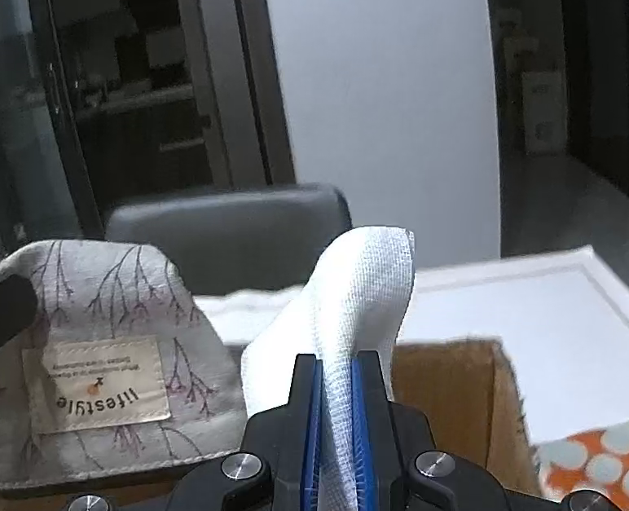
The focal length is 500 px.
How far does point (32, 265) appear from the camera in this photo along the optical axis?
0.478 ft

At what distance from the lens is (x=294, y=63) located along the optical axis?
49.90 inches

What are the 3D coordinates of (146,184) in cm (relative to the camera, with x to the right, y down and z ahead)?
(-120.8, -49.9, 344.1)

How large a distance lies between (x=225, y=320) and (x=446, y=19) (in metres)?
1.028

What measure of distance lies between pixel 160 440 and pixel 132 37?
3.680 metres

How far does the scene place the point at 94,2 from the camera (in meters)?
3.048

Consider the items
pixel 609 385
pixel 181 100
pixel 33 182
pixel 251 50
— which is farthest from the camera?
pixel 181 100

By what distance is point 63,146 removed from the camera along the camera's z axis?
1.487m

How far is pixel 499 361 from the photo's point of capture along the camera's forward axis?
22.2cm

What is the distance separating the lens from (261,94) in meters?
1.321

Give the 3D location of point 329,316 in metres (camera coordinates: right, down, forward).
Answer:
(0.004, 0.016, 0.130)

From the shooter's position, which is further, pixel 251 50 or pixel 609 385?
pixel 251 50

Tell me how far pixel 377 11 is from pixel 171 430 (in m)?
1.262

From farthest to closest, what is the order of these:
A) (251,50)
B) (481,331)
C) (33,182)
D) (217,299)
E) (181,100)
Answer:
(181,100) > (33,182) > (251,50) > (217,299) > (481,331)

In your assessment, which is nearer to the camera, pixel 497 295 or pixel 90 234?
pixel 497 295

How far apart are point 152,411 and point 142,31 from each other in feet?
11.996

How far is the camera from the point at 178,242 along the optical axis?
0.666m

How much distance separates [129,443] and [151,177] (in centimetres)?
350.1

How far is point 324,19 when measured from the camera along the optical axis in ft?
3.968

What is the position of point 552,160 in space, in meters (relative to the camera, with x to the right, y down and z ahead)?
(1.627, -0.643, 3.122)

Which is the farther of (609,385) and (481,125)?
(481,125)

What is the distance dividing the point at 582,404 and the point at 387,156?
3.541 ft

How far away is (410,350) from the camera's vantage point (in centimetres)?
24.3
